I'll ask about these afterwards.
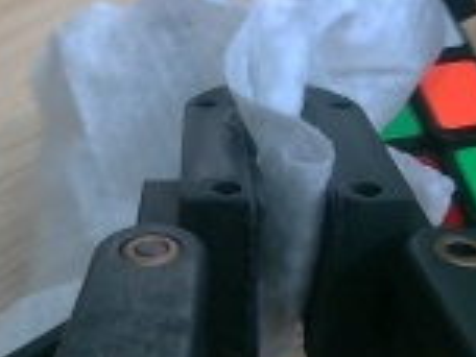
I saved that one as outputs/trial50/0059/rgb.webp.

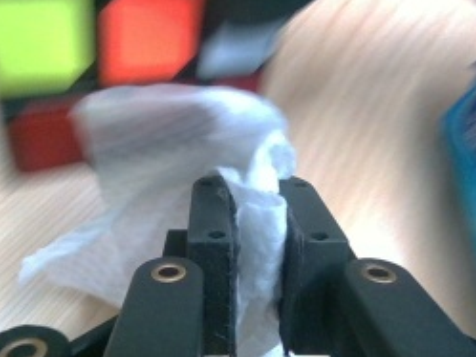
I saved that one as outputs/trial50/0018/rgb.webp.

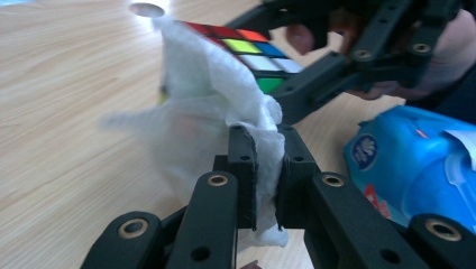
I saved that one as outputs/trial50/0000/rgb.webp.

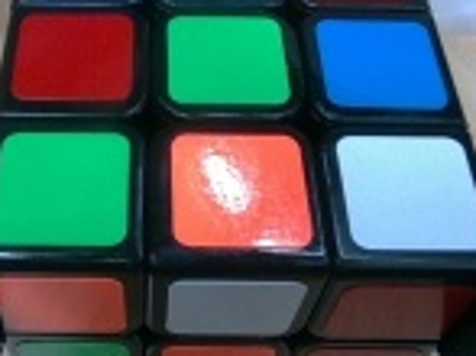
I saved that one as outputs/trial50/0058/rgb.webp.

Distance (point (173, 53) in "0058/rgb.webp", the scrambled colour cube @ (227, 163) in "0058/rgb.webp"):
1.5 centimetres
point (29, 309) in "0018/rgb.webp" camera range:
12.5 centimetres
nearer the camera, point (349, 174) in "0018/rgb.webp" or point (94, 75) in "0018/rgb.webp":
Point (94, 75) in "0018/rgb.webp"
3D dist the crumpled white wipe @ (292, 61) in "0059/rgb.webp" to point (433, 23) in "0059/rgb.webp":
4.8 centimetres
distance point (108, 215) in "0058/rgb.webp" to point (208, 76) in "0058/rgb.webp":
2.0 centimetres
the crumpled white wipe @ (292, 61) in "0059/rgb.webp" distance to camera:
9.2 centimetres
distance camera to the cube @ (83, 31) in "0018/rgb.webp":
6.3 centimetres
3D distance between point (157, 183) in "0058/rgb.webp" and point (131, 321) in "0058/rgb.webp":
1.6 centimetres
